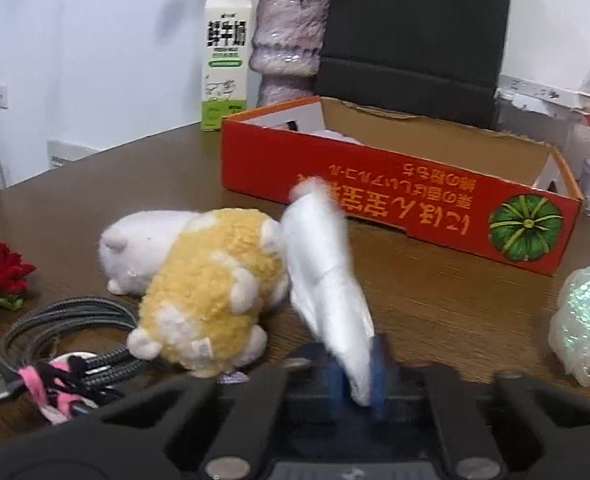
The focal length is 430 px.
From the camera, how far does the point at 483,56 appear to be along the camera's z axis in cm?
45.5

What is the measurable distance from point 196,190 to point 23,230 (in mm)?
176

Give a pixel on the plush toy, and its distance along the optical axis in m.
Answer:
[206, 283], 0.182 m

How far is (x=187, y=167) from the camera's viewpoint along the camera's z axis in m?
0.475

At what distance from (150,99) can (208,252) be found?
0.821m

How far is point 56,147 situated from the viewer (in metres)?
1.148

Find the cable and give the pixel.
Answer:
(63, 346)

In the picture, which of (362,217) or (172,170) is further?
(172,170)

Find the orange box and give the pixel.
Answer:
[400,203]

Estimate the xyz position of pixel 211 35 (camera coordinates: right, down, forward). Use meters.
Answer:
(-0.132, -0.301, 0.574)

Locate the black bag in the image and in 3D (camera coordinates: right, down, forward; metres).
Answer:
[417, 26], at (0.152, -0.280, 0.488)

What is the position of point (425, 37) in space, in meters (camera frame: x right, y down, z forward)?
(0.161, -0.264, 0.488)

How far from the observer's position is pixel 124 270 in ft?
0.768

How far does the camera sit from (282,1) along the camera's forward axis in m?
0.545

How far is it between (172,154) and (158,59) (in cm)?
46.1

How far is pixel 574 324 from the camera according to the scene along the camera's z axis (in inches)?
7.26

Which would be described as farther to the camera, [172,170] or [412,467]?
[172,170]

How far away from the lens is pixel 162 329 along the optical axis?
0.572ft

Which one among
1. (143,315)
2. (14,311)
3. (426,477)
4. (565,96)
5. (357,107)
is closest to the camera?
(426,477)

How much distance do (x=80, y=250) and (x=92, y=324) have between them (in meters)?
0.100

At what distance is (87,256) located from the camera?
29.3 cm
